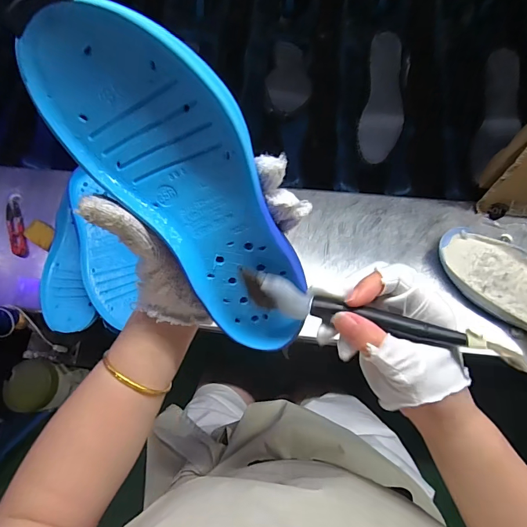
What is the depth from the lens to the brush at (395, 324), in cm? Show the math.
Edges: (242, 278), (485, 349)
Actual span across the view ≈ 17.0 cm
Span in the image = √((485 - 242)² + (349 - 278)²) = 253 px
Focal length ≈ 380 px
Depth = focal length × actual span / span in the image = 380 × 17.0 / 253 = 25.5 cm
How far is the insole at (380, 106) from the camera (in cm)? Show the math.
Edges: (394, 33), (373, 164)
Actual span across the view ≈ 23.5 cm
Span in the image = √((394 - 373)² + (164 - 33)²) = 133 px
Depth = focal length × actual span / span in the image = 380 × 23.5 / 133 = 67.1 cm
